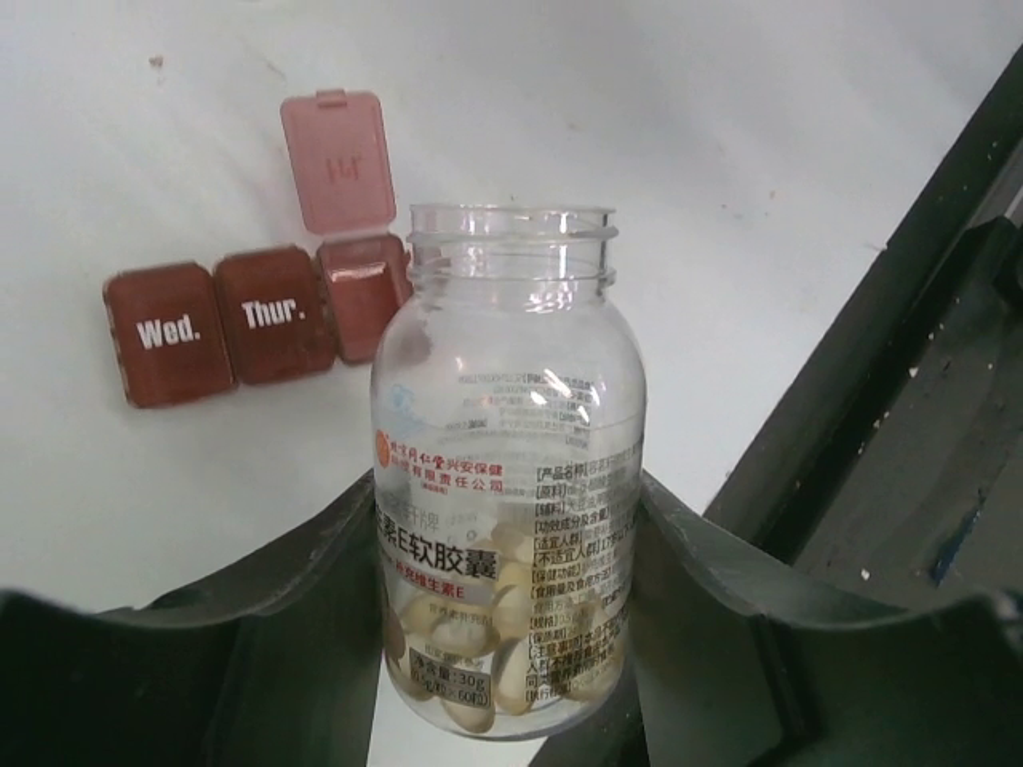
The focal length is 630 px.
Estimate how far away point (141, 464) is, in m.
0.188
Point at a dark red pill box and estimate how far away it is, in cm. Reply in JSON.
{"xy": [240, 326], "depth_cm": 17.9}
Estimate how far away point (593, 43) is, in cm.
24.8
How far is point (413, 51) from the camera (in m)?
0.227
